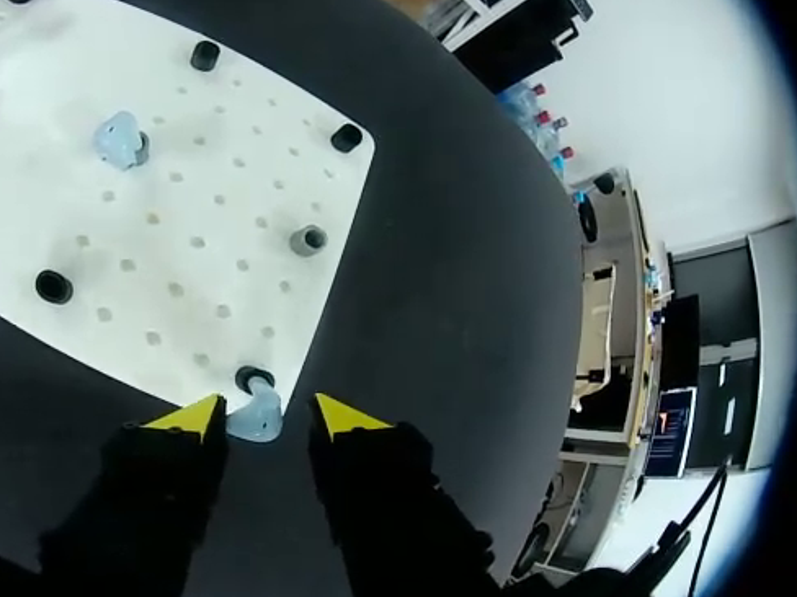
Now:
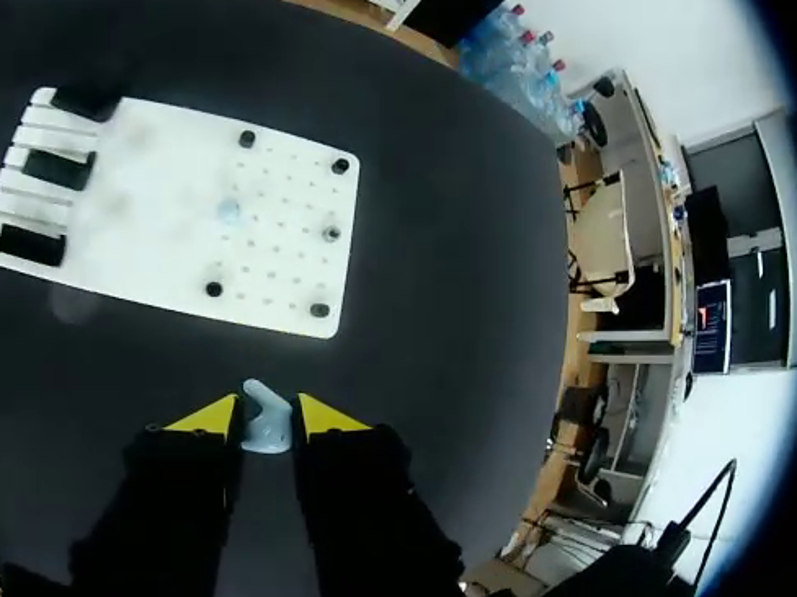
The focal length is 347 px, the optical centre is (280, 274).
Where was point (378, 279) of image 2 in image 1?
[369, 339]
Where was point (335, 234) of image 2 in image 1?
[315, 242]
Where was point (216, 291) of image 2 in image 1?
[57, 291]
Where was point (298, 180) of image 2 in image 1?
[270, 138]
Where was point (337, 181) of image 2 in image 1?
[335, 160]
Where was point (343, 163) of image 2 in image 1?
[353, 135]
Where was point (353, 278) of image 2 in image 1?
[329, 329]
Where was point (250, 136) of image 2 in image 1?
[211, 51]
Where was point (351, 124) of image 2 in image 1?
[362, 94]
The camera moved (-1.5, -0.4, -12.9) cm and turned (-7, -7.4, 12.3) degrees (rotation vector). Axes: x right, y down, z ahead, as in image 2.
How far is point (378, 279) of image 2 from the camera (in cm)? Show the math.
Match in image 1: (369, 339)
Lens distortion: small
With the camera's turn undone = (369, 339) rotated by (7, 7.4, -12.3) degrees = (425, 272)
Parallax in x = 425 - 378 = 47 px
Pixels from centre = 425 - 280 = 145 px
Depth = (focal length * move right - pixels from centre * move ahead) / parallax = (347 * (-1.5) - 145 * (-12.9)) / 47 = (-520.5 - (-1870.5)) / 47 = 1350 / 47 = 28.7 cm
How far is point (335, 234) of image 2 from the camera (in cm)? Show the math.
Match in image 1: (315, 242)
Lens distortion: small
With the camera's turn undone = (315, 242) rotated by (7, 7.4, -12.3) degrees = (349, 186)
Parallax in y = 186 - 234 = -48 px
Pixels from centre = 186 - 274 = -88 px
Depth = (focal length * move down - pixels from centre * move ahead) / parallax = (347 * (-0.4) - (-88) * (-12.9)) / (-48) = (-138.8 - 1135.2) / (-48) = -1274 / (-48) = 26.5 cm
